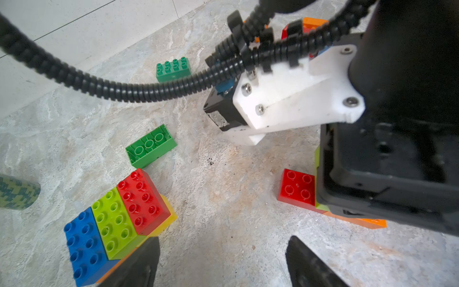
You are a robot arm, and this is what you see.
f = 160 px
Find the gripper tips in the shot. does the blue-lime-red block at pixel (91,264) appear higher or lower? lower
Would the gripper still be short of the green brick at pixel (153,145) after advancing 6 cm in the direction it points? yes
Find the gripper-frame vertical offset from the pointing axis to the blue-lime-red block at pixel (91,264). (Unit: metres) down by 0.064
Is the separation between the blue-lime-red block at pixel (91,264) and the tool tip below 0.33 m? yes
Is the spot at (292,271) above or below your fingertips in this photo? below
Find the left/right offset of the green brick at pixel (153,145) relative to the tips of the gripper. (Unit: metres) left by 0.097
